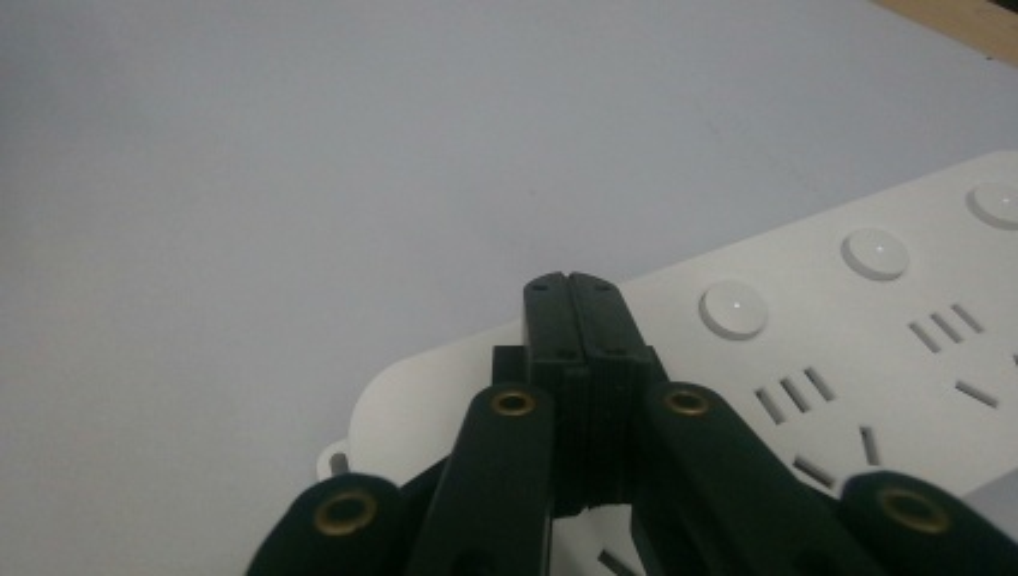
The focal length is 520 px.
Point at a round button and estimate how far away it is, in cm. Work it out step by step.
Pixel: (733, 308)
Edge pixels: (708, 287), (756, 334)
Size in the image = sqrt((756 - 708)^2 + (334 - 287)^2) = 67 px
Real size ≈ 1.5 cm
Distance from the camera = focal length * real size / size in the image = 520 * 1.5 / 67 = 11.6 cm
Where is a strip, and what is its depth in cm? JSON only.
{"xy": [865, 349], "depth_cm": 11.5}
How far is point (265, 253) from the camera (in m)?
0.169
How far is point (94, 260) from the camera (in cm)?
16.7
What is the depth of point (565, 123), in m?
0.206
